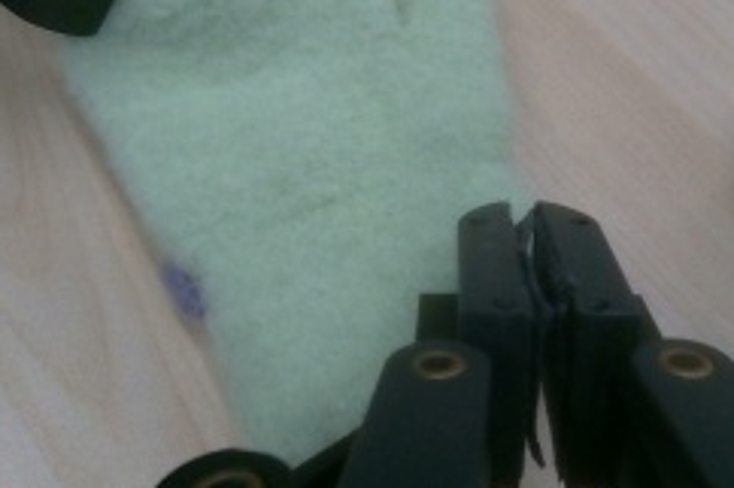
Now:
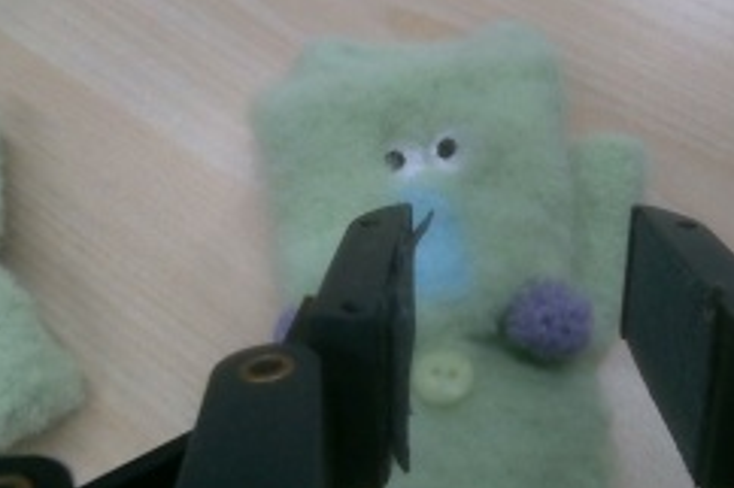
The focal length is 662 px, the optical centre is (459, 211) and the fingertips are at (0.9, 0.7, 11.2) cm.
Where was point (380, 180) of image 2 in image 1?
out of view
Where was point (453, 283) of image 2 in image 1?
out of view
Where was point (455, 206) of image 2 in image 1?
out of view
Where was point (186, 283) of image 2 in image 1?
[670, 252]
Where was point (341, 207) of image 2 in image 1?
out of view
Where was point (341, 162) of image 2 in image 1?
out of view
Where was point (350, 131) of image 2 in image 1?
out of view
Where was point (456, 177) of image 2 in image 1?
out of view
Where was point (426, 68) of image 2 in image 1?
out of view
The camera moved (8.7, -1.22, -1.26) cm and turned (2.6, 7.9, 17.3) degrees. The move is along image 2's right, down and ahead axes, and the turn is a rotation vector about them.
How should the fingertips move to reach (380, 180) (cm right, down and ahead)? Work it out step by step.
Same point in image 1: out of view, so can't triangulate
Estimated depth ≈ 13.9 cm
Right of the camera = (x − centre x) × depth / focal length = (380 − 459) × 13.9 / 662 = -1.7 cm
Down from the camera = (y − centre y) × depth / focal length = (180 − 211) × 13.9 / 662 = -0.7 cm
From the fingertips = (right, down, depth) − fingertips = (-1.7, -0.7, 13.9) − (0.9, 0.7, 11.2) = (-2.6, -1.4, 2.7) cm
Is that point where the fingertips would close? no
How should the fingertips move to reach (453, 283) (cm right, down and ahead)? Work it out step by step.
Same point in image 1: out of view, so can't triangulate
Estimated depth ≈ 12.7 cm
Right of the camera = (x − centre x) × depth / focal length = (453 − 459) × 12.7 / 662 = -0.1 cm
Down from the camera = (y − centre y) × depth / focal length = (283 − 211) × 12.7 / 662 = 1.4 cm
From the fingertips = (right, down, depth) − fingertips = (-0.1, 1.4, 12.7) − (0.9, 0.7, 11.2) = (-1.0, 0.7, 1.5) cm
Is that point where the fingertips would close? maybe
